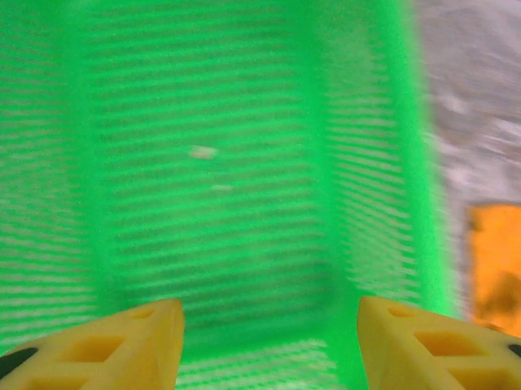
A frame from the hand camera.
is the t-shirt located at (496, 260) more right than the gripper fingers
Yep

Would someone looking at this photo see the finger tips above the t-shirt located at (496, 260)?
Nope

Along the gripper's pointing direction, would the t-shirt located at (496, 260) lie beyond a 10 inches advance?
Nope

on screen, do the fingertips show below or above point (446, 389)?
Above

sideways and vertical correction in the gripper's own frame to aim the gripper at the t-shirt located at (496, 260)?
8.2 inches to the right, 4.1 inches down

